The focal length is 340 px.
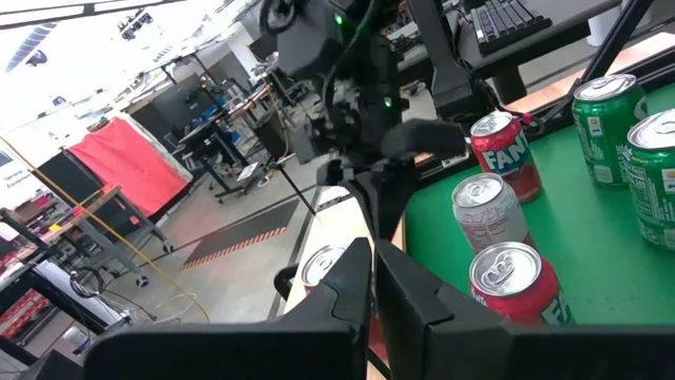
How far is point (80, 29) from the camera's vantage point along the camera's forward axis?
4.662 metres

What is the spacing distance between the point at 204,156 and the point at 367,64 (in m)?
4.290

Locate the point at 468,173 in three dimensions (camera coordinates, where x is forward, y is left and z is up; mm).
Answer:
(611, -230, 35)

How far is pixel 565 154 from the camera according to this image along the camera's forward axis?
20.15 inches

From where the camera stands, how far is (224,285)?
9.040ft

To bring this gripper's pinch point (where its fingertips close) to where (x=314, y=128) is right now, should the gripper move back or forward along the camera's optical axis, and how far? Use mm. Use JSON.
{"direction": "forward", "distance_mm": 184}

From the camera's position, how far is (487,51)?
2.759ft

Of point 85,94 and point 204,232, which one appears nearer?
point 204,232

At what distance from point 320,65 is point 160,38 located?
5808 millimetres

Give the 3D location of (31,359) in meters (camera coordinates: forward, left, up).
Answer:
(2.411, 2.202, -1.182)

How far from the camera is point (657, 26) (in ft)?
7.208

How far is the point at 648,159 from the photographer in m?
0.285

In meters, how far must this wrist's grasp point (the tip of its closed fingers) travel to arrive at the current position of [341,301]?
0.046

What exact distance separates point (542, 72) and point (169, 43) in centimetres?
492.9

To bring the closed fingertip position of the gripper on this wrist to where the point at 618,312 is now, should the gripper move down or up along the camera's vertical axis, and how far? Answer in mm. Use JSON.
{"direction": "down", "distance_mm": 91}

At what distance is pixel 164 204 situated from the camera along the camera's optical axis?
513.4 centimetres

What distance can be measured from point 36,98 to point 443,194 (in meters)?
5.793

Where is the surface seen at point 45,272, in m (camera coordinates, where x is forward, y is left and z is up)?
(2.735, 2.386, -0.645)

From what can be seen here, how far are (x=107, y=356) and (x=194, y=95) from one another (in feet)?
14.255

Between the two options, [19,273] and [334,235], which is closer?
[334,235]

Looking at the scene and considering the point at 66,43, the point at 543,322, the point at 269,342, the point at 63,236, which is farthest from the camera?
the point at 66,43

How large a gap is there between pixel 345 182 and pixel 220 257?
3.162 metres

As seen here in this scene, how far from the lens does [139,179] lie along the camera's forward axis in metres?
4.983

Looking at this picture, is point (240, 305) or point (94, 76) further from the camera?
point (94, 76)

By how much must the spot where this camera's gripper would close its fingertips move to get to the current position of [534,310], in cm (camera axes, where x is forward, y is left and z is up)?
(14.0, -13.2, -6.8)

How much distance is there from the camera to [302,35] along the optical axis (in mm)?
278

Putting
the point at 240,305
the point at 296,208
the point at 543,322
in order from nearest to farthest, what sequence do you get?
1. the point at 543,322
2. the point at 240,305
3. the point at 296,208
